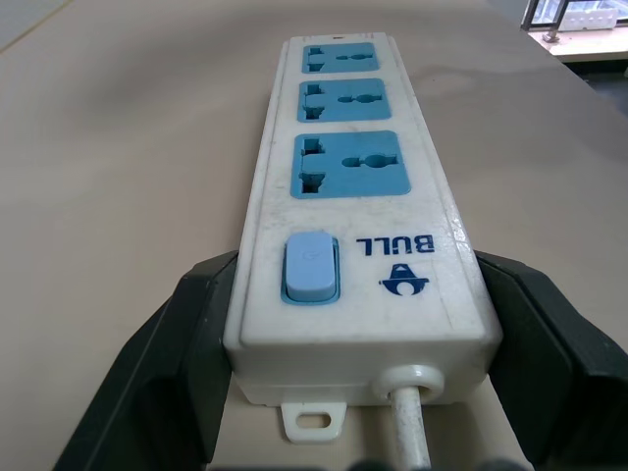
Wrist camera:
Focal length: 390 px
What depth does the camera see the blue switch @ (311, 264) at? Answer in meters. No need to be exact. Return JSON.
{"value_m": 0.08}
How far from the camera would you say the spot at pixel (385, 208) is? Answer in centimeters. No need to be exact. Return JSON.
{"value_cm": 10}
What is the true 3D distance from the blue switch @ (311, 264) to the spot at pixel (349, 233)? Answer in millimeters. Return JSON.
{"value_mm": 16}
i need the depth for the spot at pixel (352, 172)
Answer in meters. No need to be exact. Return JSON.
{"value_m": 0.11}
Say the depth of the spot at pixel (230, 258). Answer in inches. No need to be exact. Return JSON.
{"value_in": 4}
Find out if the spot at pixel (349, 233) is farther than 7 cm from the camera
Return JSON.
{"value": true}
